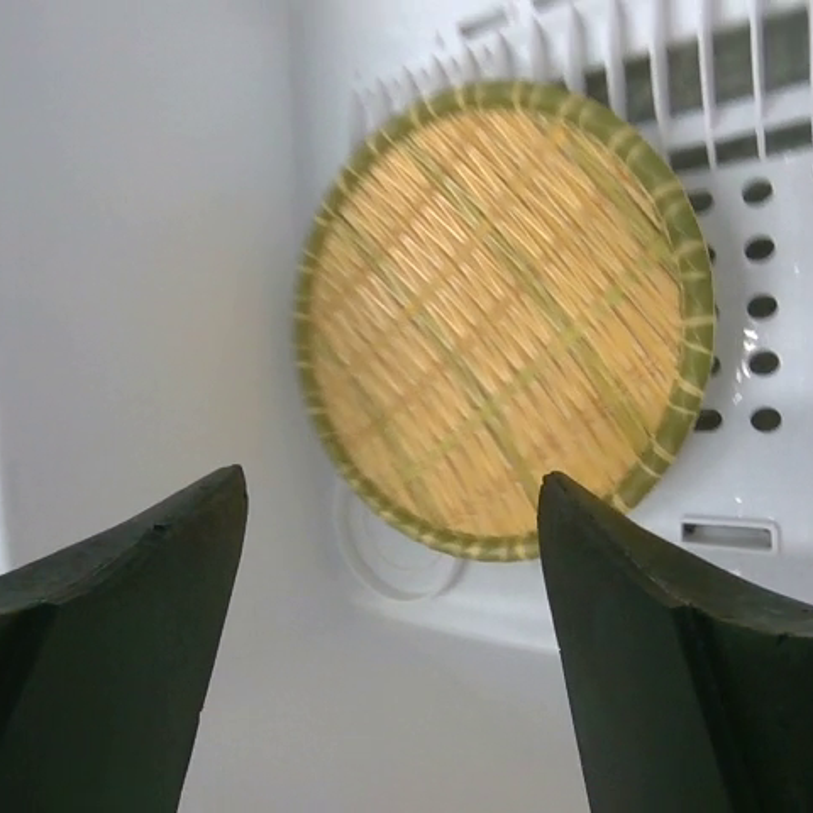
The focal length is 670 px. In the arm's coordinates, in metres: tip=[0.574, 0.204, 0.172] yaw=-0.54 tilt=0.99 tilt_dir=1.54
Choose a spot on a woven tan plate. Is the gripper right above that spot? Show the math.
Woven tan plate: at (505, 305)
Where the gripper would land: (582, 440)
Gap right in the image ≈ -0.033 m
Gap up in the image ≈ 0.049 m
Image right, in the arm's axes = (cos(yaw), sin(yaw)) = (cos(-0.54), sin(-0.54)) = (0.858, -0.514)
Image up, in the arm's axes = (-sin(yaw), cos(yaw)) = (0.514, 0.858)
Move = gap right × image right + gap up × image up = -0.033 × (0.858, -0.514) + 0.049 × (0.514, 0.858) = (-0.003, 0.059) m
Target = tip + move = (0.574, 0.204) + (-0.003, 0.059) = (0.571, 0.263) m
Length of the move = √((-0.003)² + 0.059²) = 0.059 m
Lined up (within 0.02 m)? 0.059 ≥ 0.02, so no
